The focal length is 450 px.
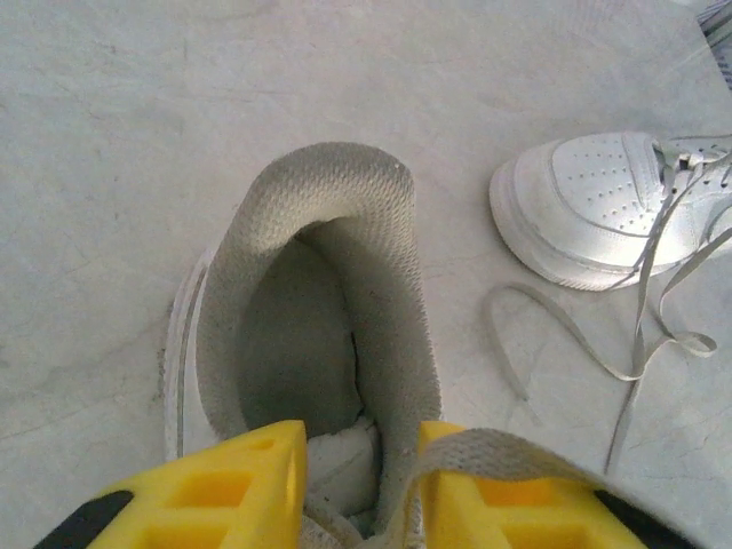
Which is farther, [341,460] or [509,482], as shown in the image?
[341,460]

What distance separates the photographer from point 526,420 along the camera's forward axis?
26.0 cm

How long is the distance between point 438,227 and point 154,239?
0.524ft

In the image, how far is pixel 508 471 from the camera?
0.237 ft

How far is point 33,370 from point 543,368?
10.33 inches

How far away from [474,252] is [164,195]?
0.181 m

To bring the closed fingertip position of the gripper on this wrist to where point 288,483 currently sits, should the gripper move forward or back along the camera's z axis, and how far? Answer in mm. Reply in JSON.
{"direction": "back", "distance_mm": 17}

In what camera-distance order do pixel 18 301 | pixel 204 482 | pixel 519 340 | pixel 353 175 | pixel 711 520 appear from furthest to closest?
pixel 711 520 > pixel 519 340 > pixel 18 301 > pixel 353 175 > pixel 204 482

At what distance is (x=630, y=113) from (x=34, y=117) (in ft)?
1.534

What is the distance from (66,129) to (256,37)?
0.396ft

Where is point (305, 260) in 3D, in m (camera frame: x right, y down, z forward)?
(-0.021, -0.006, 0.175)

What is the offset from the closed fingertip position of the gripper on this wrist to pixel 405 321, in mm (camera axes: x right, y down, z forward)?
(13, -21, 45)

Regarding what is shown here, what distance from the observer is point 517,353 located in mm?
272

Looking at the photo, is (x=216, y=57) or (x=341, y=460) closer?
(x=341, y=460)

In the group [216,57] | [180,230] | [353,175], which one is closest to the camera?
[353,175]

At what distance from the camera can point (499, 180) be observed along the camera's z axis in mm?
289

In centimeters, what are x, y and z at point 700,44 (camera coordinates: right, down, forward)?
(42.0, -28.5, 54.8)

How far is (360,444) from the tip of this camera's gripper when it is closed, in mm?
44

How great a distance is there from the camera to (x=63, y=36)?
21.4 centimetres

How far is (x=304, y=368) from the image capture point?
170 millimetres

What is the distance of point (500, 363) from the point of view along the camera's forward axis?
26.5 cm

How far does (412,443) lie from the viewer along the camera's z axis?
0.404 ft

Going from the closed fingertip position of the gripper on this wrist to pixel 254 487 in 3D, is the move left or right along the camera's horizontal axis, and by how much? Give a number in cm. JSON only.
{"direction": "left", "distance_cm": 1.6}

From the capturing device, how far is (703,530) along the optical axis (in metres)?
0.294

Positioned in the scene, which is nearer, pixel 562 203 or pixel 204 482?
pixel 204 482

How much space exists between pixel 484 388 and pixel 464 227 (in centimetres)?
10.0

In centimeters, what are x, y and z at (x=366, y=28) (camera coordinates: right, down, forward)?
(0.5, -16.9, 30.4)
